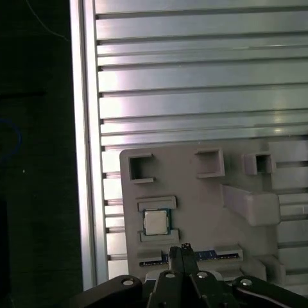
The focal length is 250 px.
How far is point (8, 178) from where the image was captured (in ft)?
4.08

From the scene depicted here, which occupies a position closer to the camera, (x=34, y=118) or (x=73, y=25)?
(x=73, y=25)

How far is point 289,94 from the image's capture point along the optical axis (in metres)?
0.38

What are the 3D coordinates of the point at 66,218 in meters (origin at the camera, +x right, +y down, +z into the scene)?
(-0.417, 0.308, 1.225)

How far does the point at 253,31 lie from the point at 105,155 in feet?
0.96

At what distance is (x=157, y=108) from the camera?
1.242 ft

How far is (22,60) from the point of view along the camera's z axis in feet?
4.16

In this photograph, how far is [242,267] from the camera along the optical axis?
14.02 inches

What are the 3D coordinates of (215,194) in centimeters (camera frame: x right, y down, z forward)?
(8.9, 5.8, 36.4)

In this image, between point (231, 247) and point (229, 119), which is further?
point (229, 119)

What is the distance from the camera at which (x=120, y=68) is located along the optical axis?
38.5 cm

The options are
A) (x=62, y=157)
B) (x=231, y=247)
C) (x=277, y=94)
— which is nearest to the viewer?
(x=231, y=247)

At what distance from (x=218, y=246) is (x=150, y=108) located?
0.22 meters

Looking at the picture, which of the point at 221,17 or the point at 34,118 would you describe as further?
the point at 34,118

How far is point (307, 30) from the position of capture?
0.38 meters

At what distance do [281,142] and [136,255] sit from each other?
0.27 m

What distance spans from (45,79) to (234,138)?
1150 mm

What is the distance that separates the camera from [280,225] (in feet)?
1.20

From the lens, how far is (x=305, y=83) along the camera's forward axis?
14.78 inches

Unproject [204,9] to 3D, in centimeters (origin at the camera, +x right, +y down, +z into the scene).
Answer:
(7.7, -22.0, 38.3)

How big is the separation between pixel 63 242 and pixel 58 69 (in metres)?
0.83

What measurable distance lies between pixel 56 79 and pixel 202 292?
4.371 ft

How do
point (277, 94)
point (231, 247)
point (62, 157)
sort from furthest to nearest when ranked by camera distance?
1. point (62, 157)
2. point (277, 94)
3. point (231, 247)
